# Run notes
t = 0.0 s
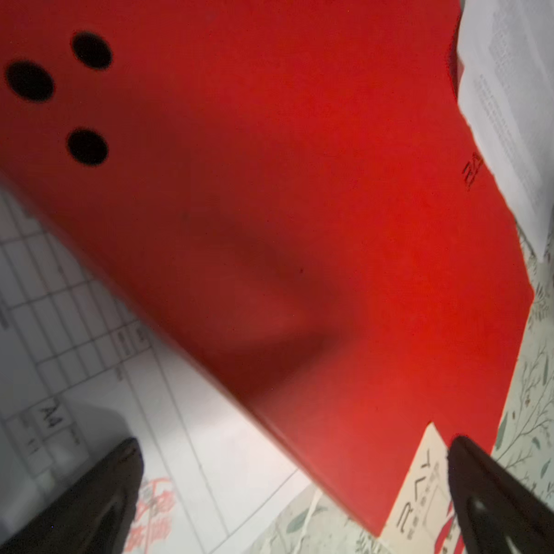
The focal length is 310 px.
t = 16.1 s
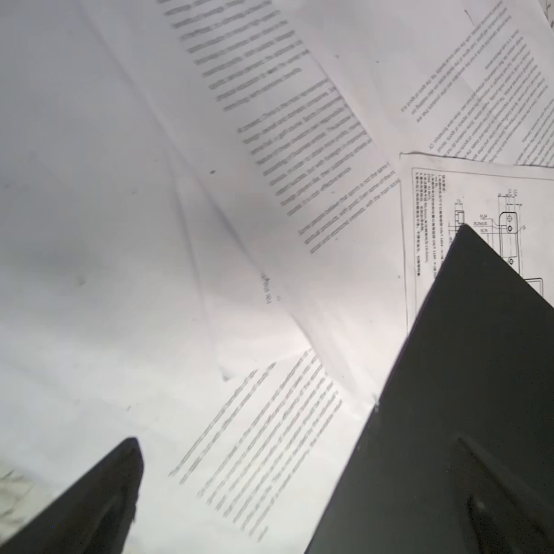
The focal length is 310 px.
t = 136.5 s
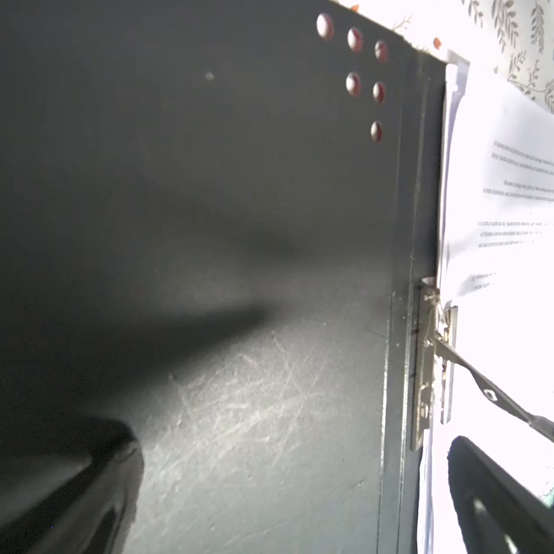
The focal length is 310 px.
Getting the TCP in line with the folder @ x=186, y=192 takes thirty-one millimetres to the left and sixty-seven millimetres up.
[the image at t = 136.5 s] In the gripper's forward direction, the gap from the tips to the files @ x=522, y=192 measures one hundred seventy-one millimetres.
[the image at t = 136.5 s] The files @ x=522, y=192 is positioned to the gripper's right.
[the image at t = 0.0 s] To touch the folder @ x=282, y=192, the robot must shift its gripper three millimetres to the left, sixty-three millimetres up and fifty millimetres forward.
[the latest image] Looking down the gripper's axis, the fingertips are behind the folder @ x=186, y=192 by thirty-four millimetres.
